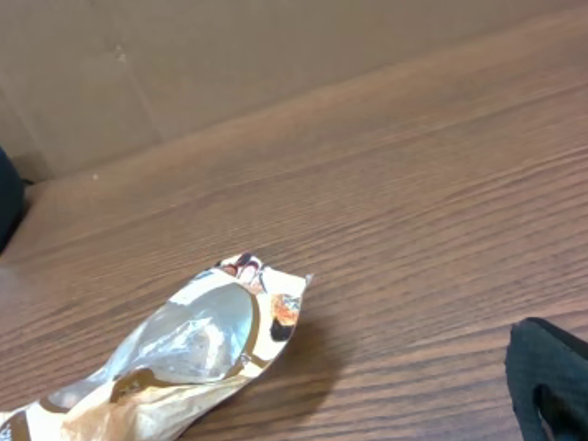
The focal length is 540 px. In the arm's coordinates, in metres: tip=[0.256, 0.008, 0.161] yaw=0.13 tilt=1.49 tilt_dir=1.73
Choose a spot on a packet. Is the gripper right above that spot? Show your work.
Packet: at (212, 337)
Going straight down, the gripper lands: below the image
Offset right in the image ≈ -0.069 m
Offset up in the image ≈ 0.125 m
Image right, in the arm's axes = (cos(yaw), sin(yaw)) = (cos(0.13), sin(0.13)) = (0.992, 0.130)
Image up, in the arm's axes = (-sin(yaw), cos(yaw)) = (-0.130, 0.992)
Move = offset right × image right + offset up × image up = -0.069 × (0.992, 0.130) + 0.125 × (-0.130, 0.992) = (-0.085, 0.115) m
Target = tip + move = (0.256, 0.008) + (-0.085, 0.115) = (0.171, 0.123) m
Length of the move = √((-0.085)² + 0.115²) = 0.143 m
Lined up (within 0.02 m)? 0.143 ≥ 0.02, so no
